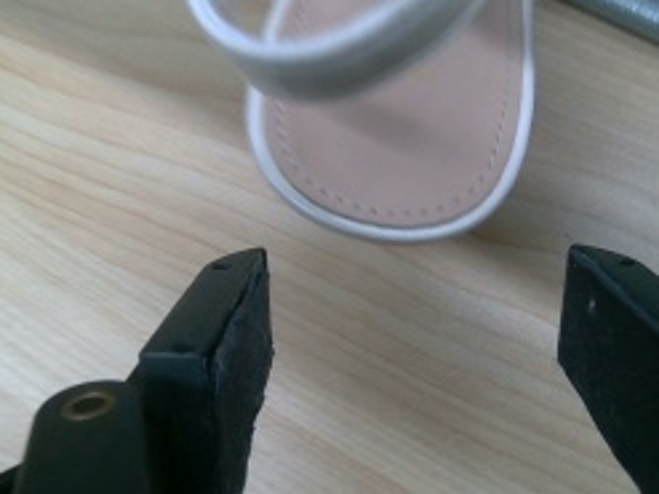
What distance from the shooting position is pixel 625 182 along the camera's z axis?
0.161 meters

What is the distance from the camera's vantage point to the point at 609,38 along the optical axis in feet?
0.556

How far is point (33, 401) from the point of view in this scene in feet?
0.525

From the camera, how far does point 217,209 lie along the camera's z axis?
16.7 cm

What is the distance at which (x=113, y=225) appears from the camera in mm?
168

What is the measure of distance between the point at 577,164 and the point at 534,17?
0.048 metres

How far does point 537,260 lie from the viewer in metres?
0.158

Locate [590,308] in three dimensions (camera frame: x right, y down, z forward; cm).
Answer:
(4.1, 1.0, 8.8)

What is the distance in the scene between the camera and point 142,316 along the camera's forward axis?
0.162 metres

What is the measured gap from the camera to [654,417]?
0.070m

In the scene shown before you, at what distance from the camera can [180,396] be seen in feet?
0.233

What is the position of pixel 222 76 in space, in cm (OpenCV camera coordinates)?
(-3.1, -5.1, 17.4)

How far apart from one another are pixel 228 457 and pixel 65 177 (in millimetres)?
124

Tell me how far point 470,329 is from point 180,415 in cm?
10.2

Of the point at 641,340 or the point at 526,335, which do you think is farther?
the point at 526,335

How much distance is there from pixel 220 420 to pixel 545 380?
4.26 inches

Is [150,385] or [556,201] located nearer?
[150,385]

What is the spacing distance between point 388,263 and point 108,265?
0.078 meters

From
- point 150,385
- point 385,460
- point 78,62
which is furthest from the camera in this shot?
point 78,62

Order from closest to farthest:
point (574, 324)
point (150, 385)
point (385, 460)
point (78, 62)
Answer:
point (150, 385) → point (574, 324) → point (385, 460) → point (78, 62)

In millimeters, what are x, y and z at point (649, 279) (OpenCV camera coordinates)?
(47, 5, 82)

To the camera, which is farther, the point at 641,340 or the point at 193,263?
the point at 193,263
